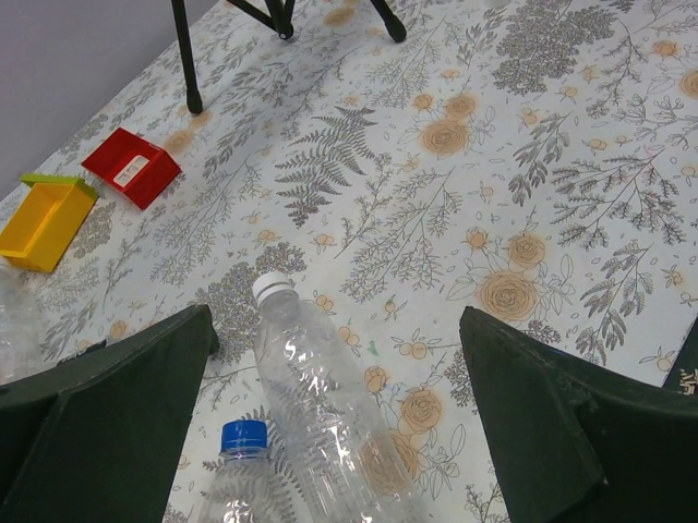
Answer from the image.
If I rotate the picture 90 degrees clockwise, is the gripper below or above the white cap at 273,282? Answer: Below.
After exchanging the two side halves of this picture, would the right half contain the blue cap at 243,433? Answer: Yes.
In top-left-origin pixel coordinates, would checking whether the y of the blue cap at 243,433 is below the y of the white cap at 273,282 numerically return true? Answer: No.
Right or left: which direction should I push the blue cap at 243,433 to close its gap with the photo's centre line? Answer: Right.
